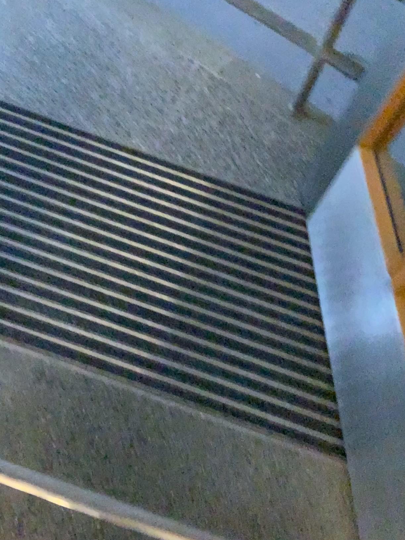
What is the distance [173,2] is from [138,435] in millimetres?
2957

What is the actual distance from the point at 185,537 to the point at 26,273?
0.68 metres

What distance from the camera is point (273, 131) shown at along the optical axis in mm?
1645

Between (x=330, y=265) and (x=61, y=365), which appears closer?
(x=61, y=365)

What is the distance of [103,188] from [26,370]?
20.8 inches

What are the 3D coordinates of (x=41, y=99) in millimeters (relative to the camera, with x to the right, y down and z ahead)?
(-468, -497, 1525)

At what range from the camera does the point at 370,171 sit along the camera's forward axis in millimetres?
1146

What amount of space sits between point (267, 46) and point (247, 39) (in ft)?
0.44

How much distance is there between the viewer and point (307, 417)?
121cm

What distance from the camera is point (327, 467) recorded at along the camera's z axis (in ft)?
3.82

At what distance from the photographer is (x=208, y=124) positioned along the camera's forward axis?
1.61 m

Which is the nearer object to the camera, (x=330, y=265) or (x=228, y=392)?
(x=228, y=392)

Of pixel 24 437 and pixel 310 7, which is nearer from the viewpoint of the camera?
pixel 24 437

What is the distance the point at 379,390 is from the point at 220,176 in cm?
75

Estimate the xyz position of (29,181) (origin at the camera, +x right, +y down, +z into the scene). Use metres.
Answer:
(-0.46, -0.23, 1.38)

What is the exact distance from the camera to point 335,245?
128 centimetres

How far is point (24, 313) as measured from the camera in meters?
1.20

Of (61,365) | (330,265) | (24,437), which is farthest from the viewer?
(330,265)

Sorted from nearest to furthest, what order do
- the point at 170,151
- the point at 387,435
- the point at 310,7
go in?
the point at 387,435
the point at 170,151
the point at 310,7

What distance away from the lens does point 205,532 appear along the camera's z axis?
1.05 metres

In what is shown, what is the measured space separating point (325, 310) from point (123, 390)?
539mm

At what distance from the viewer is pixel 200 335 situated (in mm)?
1259

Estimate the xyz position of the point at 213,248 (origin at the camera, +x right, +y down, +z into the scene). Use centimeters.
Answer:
(3, -6, 139)
